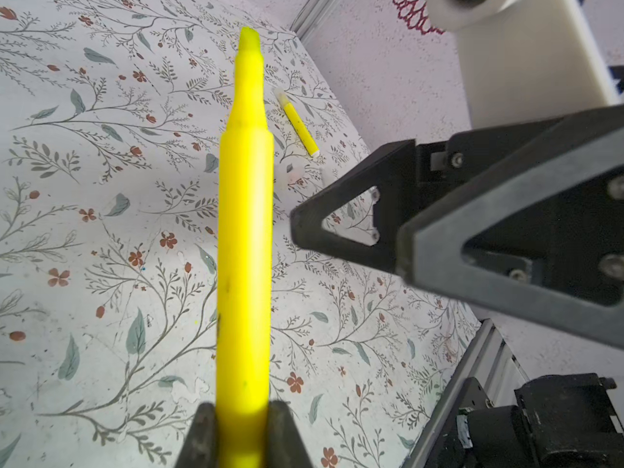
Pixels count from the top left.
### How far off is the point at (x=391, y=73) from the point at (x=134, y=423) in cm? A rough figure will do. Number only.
76

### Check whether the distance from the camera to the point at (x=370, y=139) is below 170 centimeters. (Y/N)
Y

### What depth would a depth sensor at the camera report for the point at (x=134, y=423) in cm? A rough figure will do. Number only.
19

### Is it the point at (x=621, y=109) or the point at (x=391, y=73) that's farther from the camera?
point at (x=391, y=73)

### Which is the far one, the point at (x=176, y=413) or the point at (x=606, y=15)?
point at (x=606, y=15)

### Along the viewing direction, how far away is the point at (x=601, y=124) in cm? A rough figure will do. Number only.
11

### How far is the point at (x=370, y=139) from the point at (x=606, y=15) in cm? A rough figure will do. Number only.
38

